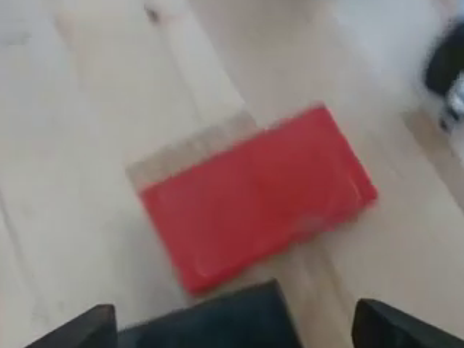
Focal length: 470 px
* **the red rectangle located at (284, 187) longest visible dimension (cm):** 6.1
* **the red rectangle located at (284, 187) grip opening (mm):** 33
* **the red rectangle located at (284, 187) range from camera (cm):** 13.6
